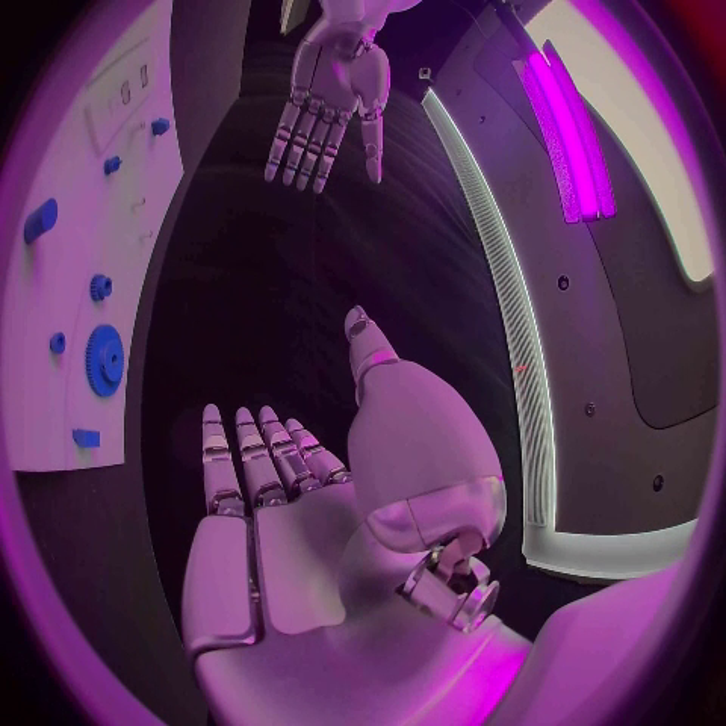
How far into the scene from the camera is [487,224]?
127.2cm

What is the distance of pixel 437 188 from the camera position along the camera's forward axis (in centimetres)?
115.8

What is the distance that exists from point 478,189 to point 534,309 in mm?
970

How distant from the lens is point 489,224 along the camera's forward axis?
1.26 meters

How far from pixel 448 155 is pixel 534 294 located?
152.0cm

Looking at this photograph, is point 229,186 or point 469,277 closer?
point 229,186

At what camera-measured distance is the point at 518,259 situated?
108.8 cm

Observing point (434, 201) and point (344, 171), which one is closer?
point (344, 171)

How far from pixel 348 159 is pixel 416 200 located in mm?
407

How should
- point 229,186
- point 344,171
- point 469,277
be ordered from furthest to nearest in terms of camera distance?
1. point 469,277
2. point 344,171
3. point 229,186

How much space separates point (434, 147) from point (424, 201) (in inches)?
44.17

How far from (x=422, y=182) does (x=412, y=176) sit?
0.305 ft

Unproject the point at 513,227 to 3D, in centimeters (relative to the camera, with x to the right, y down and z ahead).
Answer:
(113.3, -78.9, 110.5)

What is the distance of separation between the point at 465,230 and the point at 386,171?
0.65 m

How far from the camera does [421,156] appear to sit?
1.22 m

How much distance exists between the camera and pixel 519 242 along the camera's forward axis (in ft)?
3.52

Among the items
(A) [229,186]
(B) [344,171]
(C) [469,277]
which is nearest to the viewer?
(A) [229,186]

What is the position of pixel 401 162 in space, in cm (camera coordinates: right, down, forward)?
(27.5, -100.2, 102.7)

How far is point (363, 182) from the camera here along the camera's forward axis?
797 mm

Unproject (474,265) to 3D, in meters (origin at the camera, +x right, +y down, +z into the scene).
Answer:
(0.723, -0.485, 1.094)

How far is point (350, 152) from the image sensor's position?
0.83 meters

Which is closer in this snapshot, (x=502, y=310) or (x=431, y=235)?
(x=431, y=235)

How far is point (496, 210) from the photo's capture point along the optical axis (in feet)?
3.92
